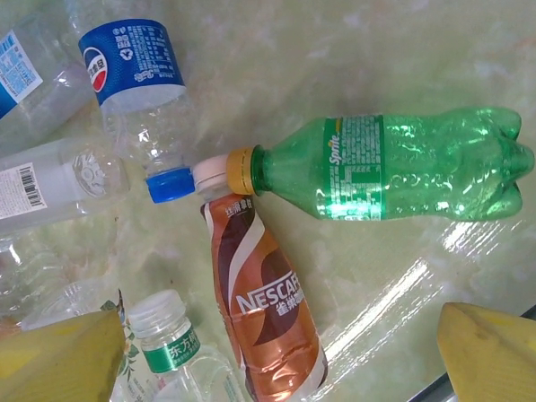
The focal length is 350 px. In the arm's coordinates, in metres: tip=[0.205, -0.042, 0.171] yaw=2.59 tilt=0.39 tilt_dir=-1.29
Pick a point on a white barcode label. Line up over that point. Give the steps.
White barcode label: at (13, 193)
Going straight down, the gripper lands at: (334, 221)
Offset right in the image ≈ -0.224 m
Offset up in the image ≈ 0.010 m
Image right, in the arm's axes = (cos(yaw), sin(yaw)) = (cos(2.59), sin(2.59)) = (-0.852, 0.524)
Image up, in the arm's axes = (-sin(yaw), cos(yaw)) = (-0.524, -0.852)
Move = offset right * image right + offset up * image up = -0.224 * (-0.852, 0.524) + 0.010 * (-0.524, -0.852) = (0.186, -0.126) m
Goal = tip + move = (0.205, -0.042) + (0.186, -0.126) = (0.391, -0.168) m
Distance to move = sqrt(0.186^2 + (-0.126)^2) = 0.225 m
Lined up before moving (within 0.02 m)? 0.225 >= 0.02, so no
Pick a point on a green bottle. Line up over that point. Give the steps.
Green bottle: at (452, 164)
Going straight down, the gripper lands at: (334, 221)
Offset right in the image ≈ 0.057 m
Offset up in the image ≈ 0.031 m
Image right, in the arm's axes = (cos(yaw), sin(yaw)) = (cos(2.59), sin(2.59)) = (-0.852, 0.524)
Image up, in the arm's axes = (-sin(yaw), cos(yaw)) = (-0.524, -0.852)
Move = offset right * image right + offset up * image up = 0.057 * (-0.852, 0.524) + 0.031 * (-0.524, -0.852) = (-0.065, 0.003) m
Goal = tip + move = (0.205, -0.042) + (-0.065, 0.003) = (0.140, -0.039) m
Distance to move = sqrt((-0.065)^2 + 0.003^2) = 0.065 m
Lined up before moving (within 0.02 m)? 0.065 >= 0.02, so no
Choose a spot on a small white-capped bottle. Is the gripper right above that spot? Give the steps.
Small white-capped bottle: at (194, 372)
Going straight down, the gripper lands at: (334, 221)
Offset right in the image ≈ -0.109 m
Offset up in the image ≈ -0.133 m
Image right, in the arm's axes = (cos(yaw), sin(yaw)) = (cos(2.59), sin(2.59)) = (-0.852, 0.524)
Image up, in the arm's axes = (-sin(yaw), cos(yaw)) = (-0.524, -0.852)
Move = offset right * image right + offset up * image up = -0.109 * (-0.852, 0.524) + (-0.133) * (-0.524, -0.852) = (0.163, 0.056) m
Goal = tip + move = (0.205, -0.042) + (0.163, 0.056) = (0.368, 0.014) m
Distance to move = sqrt(0.163^2 + 0.056^2) = 0.172 m
Lined up (within 0.02 m)? 0.172 >= 0.02, so no
